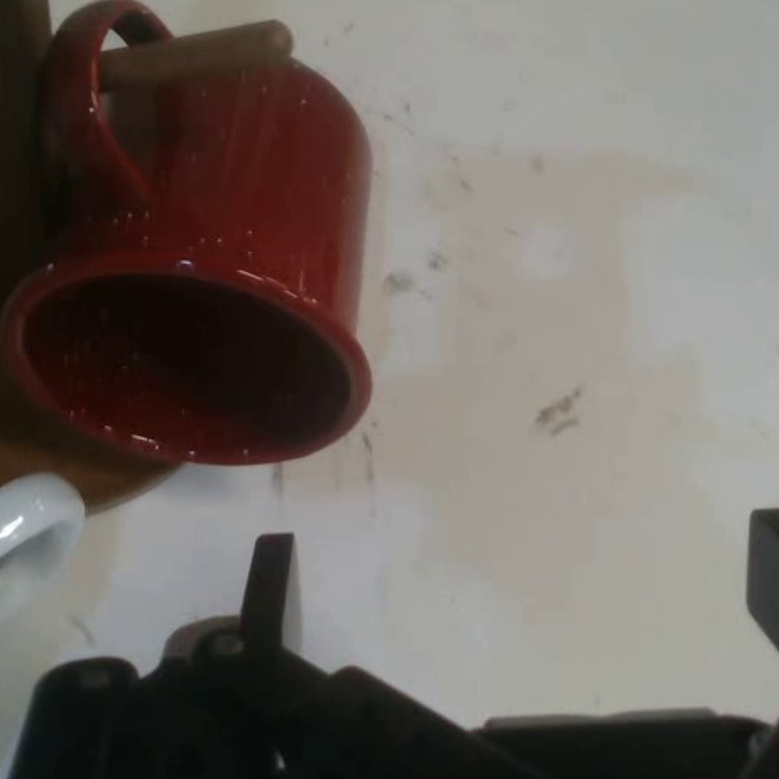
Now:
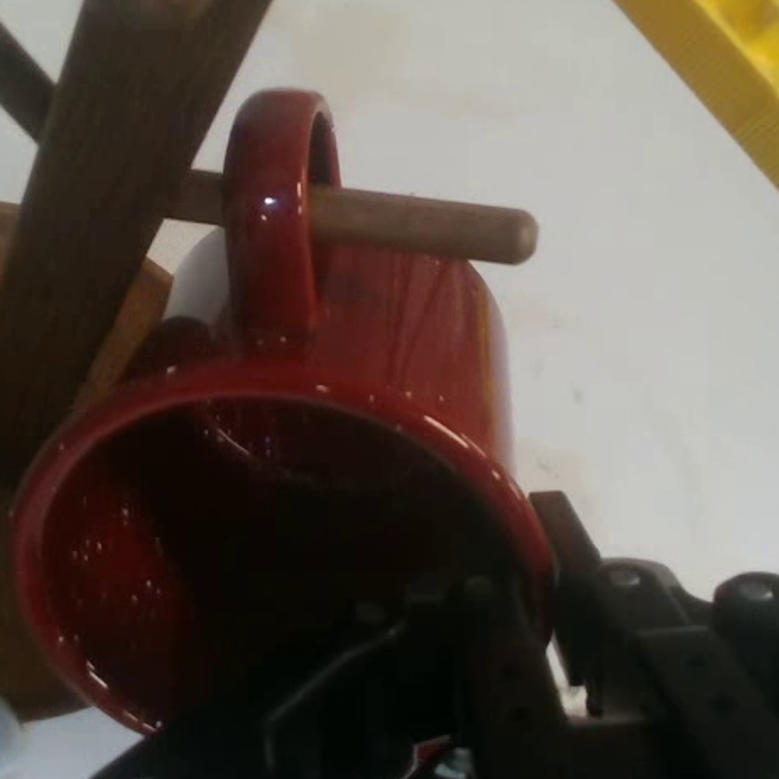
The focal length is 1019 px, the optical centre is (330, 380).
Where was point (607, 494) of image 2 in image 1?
[579, 239]
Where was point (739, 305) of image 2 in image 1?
[701, 32]
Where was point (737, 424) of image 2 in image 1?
[708, 146]
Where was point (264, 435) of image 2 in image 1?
hidden
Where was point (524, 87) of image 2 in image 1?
out of view
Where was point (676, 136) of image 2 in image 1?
out of view
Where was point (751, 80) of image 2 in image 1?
out of view
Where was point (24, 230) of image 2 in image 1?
out of view
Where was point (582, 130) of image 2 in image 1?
out of view
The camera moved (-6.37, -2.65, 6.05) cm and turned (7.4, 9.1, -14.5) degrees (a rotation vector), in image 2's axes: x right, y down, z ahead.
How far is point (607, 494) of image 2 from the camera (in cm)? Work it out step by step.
In image 1: (579, 239)
Lens distortion: small
With the camera's turn undone = (579, 239) rotated by (-7.4, -9.1, 14.5) degrees = (423, 417)
Parallax in x = 423 - 607 = -184 px
Pixels from centre = 423 - 330 = 93 px
Depth = (focal length * move right - pixels from centre * move ahead) / parallax = (1019 * (-6.37) - 93 * 6.05) / (-184) = (-6491.03 - 562.65) / (-184) = -7053.68 / (-184) = 38.3 cm
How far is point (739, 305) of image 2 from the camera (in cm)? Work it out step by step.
In image 1: (701, 32)
Lens distortion: small
With the camera's turn undone = (701, 32) rotated by (-7.4, -9.1, 14.5) degrees = (573, 261)
Parallax in x = 573 - 739 = -166 px
Pixels from centre = 573 - 330 = 243 px
Depth = (focal length * move right - pixels from centre * move ahead) / parallax = (1019 * (-6.37) - 243 * 6.05) / (-166) = (-6491.03 - 1470.15) / (-166) = -7961.18 / (-166) = 48.0 cm
